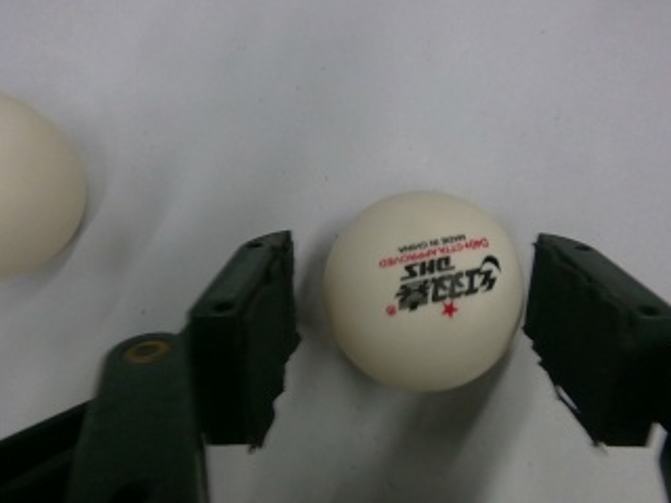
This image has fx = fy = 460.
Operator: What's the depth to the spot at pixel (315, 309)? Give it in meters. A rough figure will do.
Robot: Approximately 0.11 m
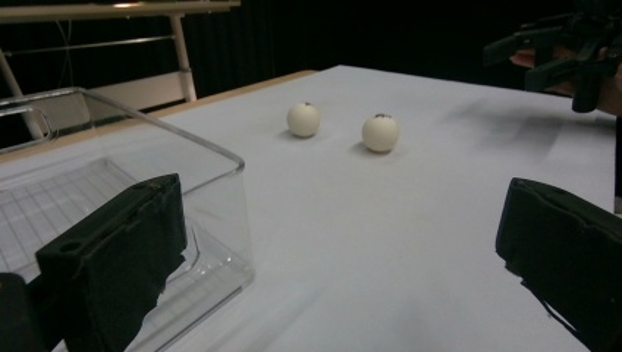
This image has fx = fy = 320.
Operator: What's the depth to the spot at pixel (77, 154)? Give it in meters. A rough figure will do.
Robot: Approximately 0.35 m
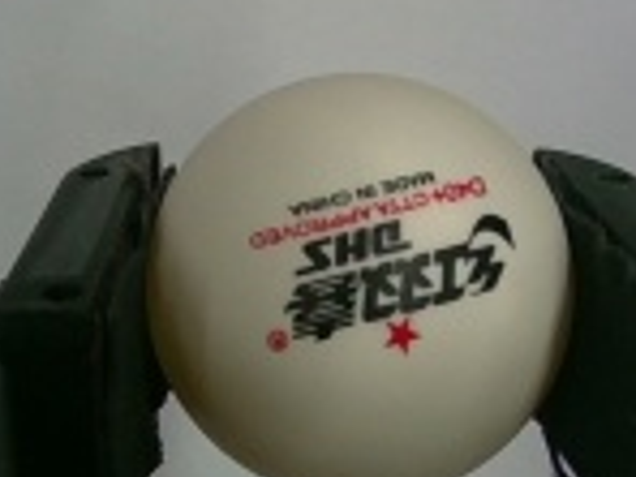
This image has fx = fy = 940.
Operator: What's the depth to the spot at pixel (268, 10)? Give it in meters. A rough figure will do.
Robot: Approximately 0.27 m
